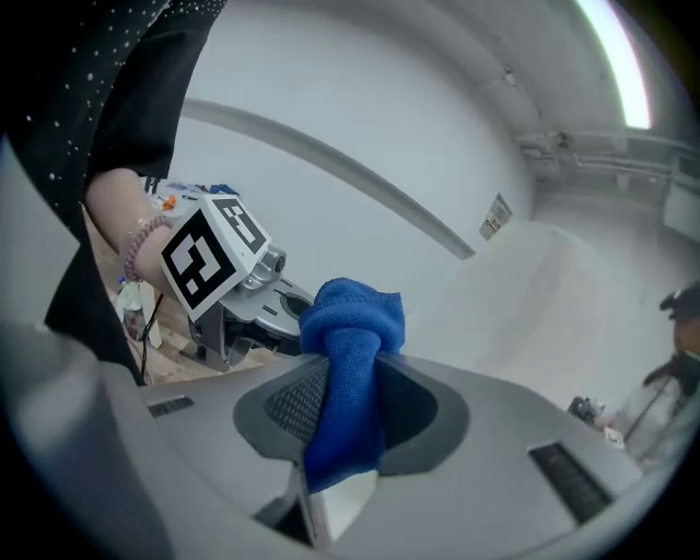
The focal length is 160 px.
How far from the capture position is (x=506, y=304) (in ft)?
5.416

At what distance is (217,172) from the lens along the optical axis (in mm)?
1064

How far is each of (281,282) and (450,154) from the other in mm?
1836

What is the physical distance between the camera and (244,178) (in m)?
1.152

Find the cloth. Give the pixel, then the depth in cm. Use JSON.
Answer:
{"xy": [347, 349], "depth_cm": 8.6}

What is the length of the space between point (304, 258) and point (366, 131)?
1230 millimetres

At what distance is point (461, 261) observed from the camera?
6.214ft

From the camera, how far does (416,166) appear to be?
1240 mm

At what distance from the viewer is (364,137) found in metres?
1.091

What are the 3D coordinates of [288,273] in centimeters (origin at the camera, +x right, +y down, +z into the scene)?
(-64.2, -0.6, 156.4)

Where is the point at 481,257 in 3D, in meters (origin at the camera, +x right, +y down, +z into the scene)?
(1.618, -0.215, 1.779)

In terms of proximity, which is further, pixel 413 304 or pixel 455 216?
pixel 413 304

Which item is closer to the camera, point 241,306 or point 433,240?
point 241,306

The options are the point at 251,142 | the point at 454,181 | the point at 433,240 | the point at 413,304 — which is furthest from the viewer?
the point at 413,304

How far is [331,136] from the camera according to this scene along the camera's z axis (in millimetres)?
1053

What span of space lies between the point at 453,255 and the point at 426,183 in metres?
0.968

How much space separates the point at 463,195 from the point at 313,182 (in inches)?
57.39

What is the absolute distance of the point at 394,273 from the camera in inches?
70.23
